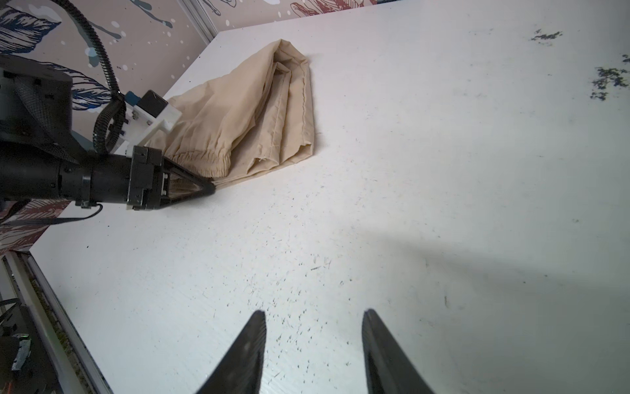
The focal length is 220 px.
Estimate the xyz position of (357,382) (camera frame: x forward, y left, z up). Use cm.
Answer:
(18.0, -3.5, -14.5)

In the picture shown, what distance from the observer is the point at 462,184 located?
0.744 ft

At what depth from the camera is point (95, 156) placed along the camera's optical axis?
0.254 meters

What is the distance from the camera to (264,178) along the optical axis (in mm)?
325

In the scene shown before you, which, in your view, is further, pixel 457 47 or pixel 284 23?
pixel 284 23

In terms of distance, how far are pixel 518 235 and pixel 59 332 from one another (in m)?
0.593

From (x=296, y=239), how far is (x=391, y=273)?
109 millimetres

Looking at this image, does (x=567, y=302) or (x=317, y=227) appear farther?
(x=317, y=227)

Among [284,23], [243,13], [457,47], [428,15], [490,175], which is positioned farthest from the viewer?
[243,13]

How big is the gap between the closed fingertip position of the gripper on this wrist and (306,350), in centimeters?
13.8

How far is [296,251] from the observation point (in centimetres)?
25.3

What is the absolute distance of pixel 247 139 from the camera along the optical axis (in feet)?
1.203

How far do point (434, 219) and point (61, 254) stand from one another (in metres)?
0.631

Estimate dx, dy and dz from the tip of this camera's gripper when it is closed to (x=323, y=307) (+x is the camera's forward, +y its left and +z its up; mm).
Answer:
(121, -10, -54)

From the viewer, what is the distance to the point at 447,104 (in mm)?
279

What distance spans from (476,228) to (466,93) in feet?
0.560

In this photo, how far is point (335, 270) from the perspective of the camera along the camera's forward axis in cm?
22.8

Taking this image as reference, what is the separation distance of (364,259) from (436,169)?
0.122 m

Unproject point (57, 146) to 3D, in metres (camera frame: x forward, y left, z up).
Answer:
(0.222, 0.259, 0.044)

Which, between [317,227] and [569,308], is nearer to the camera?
[569,308]

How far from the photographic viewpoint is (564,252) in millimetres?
175

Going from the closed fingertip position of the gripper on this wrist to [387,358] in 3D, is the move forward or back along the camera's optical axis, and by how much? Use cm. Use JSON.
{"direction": "back", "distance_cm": 2.8}

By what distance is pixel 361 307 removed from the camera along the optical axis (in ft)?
0.671

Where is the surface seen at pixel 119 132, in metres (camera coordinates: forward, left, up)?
(0.273, 0.241, 0.070)

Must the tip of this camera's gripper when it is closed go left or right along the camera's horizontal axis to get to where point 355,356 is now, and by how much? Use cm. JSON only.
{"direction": "right", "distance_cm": 3.6}

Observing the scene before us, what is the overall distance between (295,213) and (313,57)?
32.0 cm

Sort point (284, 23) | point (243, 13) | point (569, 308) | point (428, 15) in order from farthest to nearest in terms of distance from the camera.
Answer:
point (243, 13) → point (284, 23) → point (428, 15) → point (569, 308)
